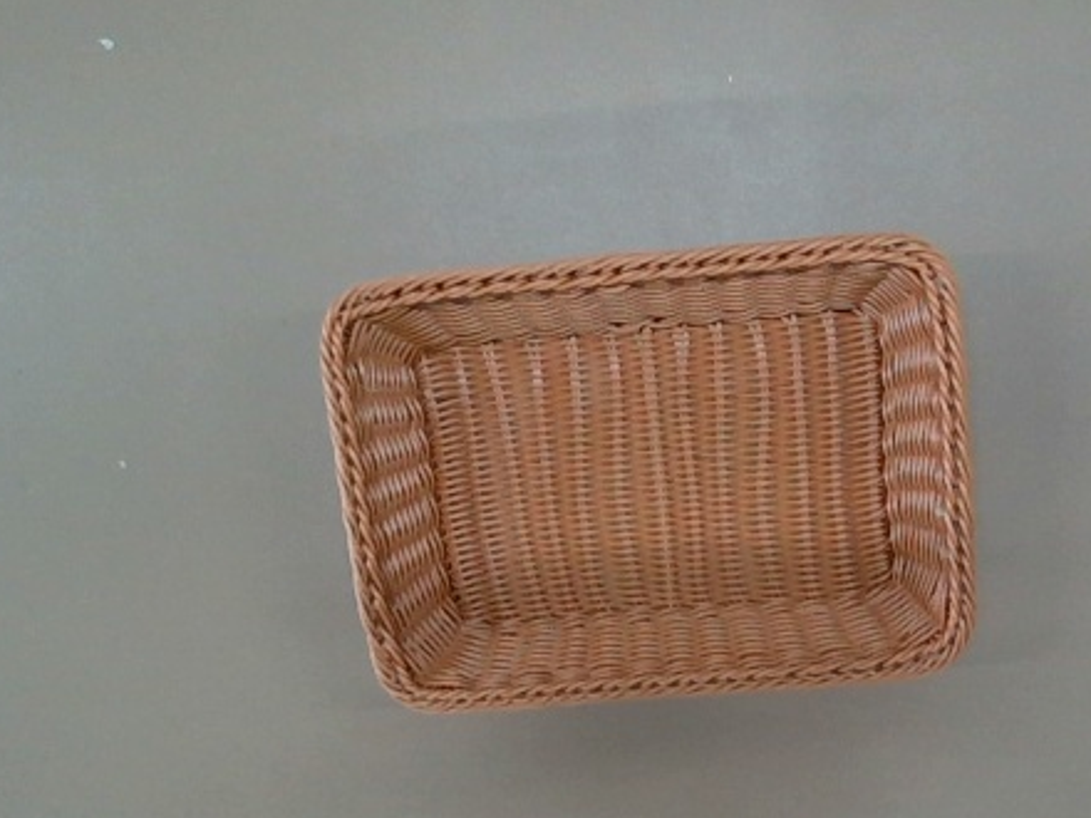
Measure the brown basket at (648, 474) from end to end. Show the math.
Real span ≈ 34.1 cm
Edge pixels: (343, 499), (966, 449)
Span in the image = √((966 - 343)² + (499 - 449)²) = 625 px
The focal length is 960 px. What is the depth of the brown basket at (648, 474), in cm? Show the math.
Depth = focal length · real span / span in the image = 960 · 34.1 / 625 = 52.4 cm
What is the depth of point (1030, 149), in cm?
54.2
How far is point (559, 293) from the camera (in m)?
0.52
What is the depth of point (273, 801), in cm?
62.3
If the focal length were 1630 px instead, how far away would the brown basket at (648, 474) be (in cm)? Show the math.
Depth = focal length · real span / span in the image = 1630 · 34.1 / 625 = 88.9 cm
